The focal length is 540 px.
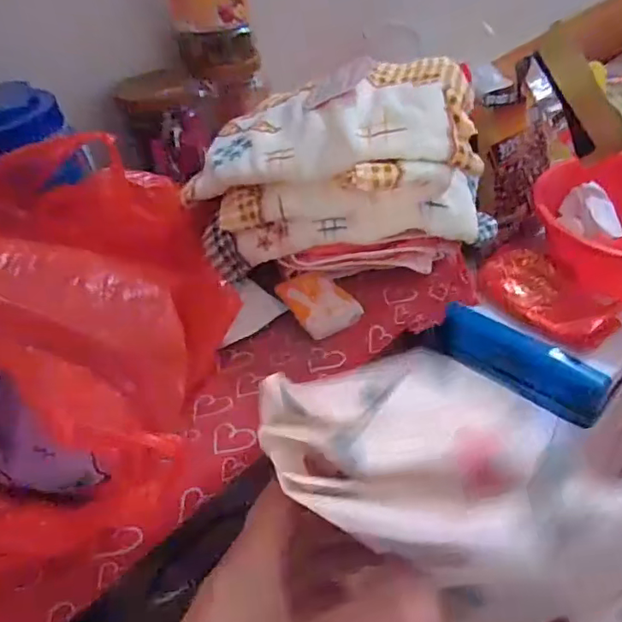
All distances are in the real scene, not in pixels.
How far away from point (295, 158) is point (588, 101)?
566mm

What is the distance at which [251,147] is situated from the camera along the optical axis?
0.515m

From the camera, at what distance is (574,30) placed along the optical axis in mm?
796

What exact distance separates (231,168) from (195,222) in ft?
0.209

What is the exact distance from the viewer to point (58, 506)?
377 mm

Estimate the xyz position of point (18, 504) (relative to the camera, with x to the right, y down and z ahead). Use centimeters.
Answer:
(-19.9, 13.2, 37.3)

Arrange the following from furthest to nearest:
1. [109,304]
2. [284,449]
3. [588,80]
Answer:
[588,80], [109,304], [284,449]

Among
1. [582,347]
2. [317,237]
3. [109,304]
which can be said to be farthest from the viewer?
[582,347]

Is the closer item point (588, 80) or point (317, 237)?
point (317, 237)

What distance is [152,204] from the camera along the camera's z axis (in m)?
0.517

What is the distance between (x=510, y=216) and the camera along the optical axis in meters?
0.834

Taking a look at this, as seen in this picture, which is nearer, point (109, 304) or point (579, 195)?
point (109, 304)

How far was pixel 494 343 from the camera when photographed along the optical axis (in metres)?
0.782

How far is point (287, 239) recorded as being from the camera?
51.1 cm

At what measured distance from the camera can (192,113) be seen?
2.206 ft

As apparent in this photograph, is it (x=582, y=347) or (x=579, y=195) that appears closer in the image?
(x=582, y=347)

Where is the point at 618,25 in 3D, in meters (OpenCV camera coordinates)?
(0.946, -0.879, 1.668)

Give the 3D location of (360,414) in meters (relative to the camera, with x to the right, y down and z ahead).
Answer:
(0.018, 0.037, 0.193)

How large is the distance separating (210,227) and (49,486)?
27.1cm

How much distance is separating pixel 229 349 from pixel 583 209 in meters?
0.665

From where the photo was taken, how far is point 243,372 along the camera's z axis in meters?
0.481

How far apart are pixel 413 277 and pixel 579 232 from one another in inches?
17.26

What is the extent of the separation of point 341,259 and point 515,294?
1.219 feet
